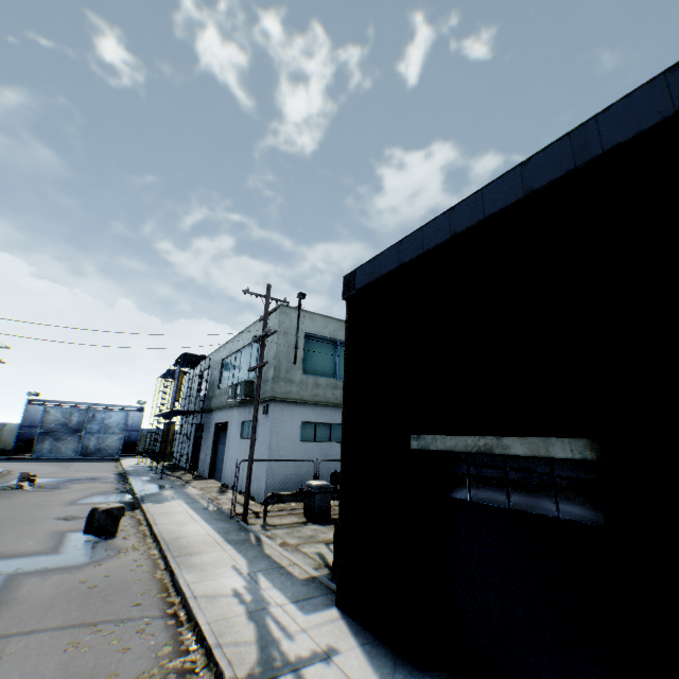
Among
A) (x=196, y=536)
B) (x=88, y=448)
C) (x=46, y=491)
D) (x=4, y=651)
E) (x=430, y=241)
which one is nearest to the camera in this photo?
(x=430, y=241)

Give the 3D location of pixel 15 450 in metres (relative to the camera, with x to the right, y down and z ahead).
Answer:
(-34.70, 11.87, 36.34)

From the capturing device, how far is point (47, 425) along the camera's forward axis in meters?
38.2

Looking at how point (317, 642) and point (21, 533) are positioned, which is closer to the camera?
point (317, 642)

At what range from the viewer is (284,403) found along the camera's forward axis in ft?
57.2

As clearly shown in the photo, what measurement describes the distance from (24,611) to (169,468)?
26.6 m

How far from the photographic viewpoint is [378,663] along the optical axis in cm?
503

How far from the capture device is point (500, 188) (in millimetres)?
3619

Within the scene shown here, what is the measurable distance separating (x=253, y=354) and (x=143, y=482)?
1092 cm

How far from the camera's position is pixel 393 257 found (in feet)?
16.3

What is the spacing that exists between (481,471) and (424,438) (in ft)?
3.09

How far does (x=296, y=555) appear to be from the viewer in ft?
31.0

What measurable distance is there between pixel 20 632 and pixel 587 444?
922cm

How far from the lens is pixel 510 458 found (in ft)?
16.0

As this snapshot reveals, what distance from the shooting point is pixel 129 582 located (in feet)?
25.6

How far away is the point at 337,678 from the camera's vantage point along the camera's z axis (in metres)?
4.68

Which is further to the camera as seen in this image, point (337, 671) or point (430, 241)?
point (337, 671)

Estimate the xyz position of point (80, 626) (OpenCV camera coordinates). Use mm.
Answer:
(-4605, 5095, 6027)

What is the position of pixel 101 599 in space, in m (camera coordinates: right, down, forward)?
(-4.91, 5.36, 6.99)

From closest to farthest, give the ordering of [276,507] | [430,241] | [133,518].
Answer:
[430,241] → [133,518] → [276,507]

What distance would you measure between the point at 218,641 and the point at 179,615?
164cm

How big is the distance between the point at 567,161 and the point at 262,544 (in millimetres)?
11492
